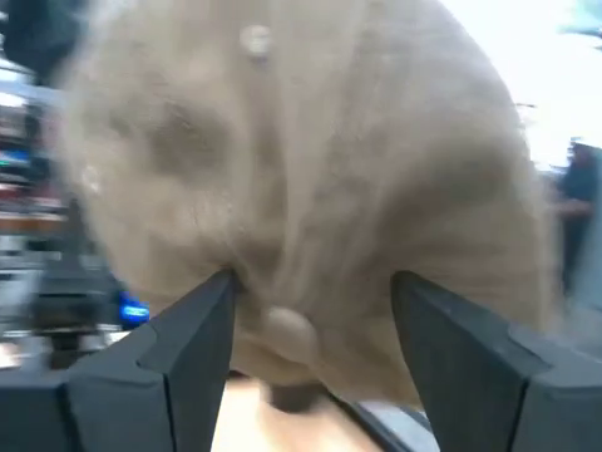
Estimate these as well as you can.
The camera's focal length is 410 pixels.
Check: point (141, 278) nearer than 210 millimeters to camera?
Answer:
Yes.
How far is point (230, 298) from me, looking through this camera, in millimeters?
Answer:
Point (230, 298) sits about 96 millimeters away.
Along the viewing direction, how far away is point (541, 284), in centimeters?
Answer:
Roughly 10.9 centimeters from the viewpoint.
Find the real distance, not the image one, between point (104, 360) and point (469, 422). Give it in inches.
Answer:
About 2.5 inches apart.
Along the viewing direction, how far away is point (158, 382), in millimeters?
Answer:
Roughly 57 millimeters.
